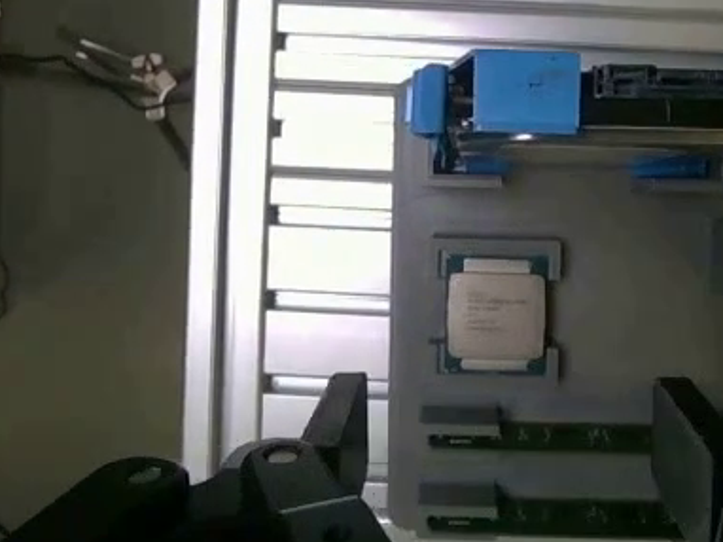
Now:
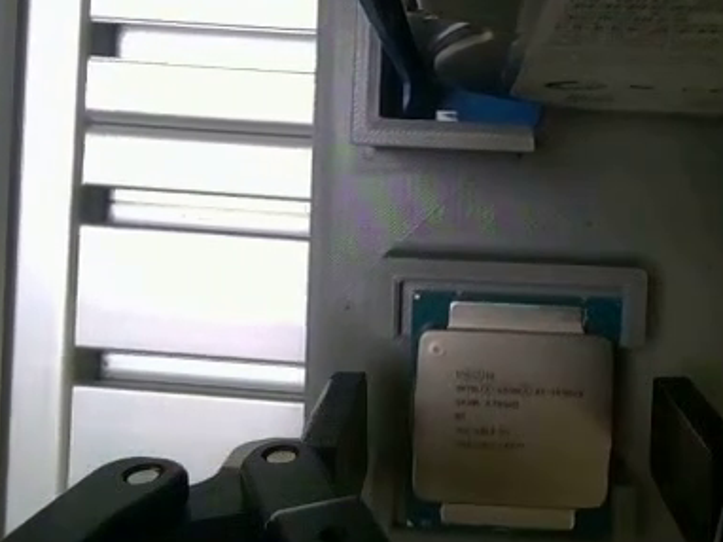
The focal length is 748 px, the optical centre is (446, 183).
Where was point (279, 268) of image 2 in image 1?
[374, 246]
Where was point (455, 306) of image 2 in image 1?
[466, 261]
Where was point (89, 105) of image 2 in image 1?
[273, 162]
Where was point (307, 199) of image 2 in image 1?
[389, 210]
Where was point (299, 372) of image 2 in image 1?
[385, 298]
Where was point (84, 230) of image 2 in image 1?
[270, 228]
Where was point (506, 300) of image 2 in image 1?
[492, 258]
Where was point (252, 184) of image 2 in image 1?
[359, 202]
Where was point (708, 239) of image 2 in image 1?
[594, 226]
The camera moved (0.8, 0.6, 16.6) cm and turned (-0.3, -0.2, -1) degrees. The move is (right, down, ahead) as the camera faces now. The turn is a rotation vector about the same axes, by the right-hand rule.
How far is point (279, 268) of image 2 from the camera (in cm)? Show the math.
In image 1: (374, 246)
Lens distortion: small
Corrected for the turn = (374, 246) rotated by (0.3, 0.2, 1) degrees = (376, 241)
Disparity in x = 376 − 279 = 97 px
Pixels from centre = 376 − 446 = -70 px
Depth = (focal length × move right − pixels from centre × move ahead) / disparity = (748 × 0.8 − (-70) × 16.6) / 97 = (598.4 − (-1162)) / 97 = 1760.4 / 97 = 18.1 cm
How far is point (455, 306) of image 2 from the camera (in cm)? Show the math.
In image 1: (466, 261)
Lens distortion: small
Corrected for the turn = (466, 261) rotated by (0.3, 0.2, 1) degrees = (467, 257)
Disparity in y = 257 − 306 = -49 px
Pixels from centre = 257 − 183 = 74 px
Depth = (focal length × move down − pixels from centre × move ahead) / disparity = (748 × 0.6 − 74 × 16.6) / (-49) = (448.8 − 1228.4) / (-49) = -779.6 / (-49) = 15.9 cm
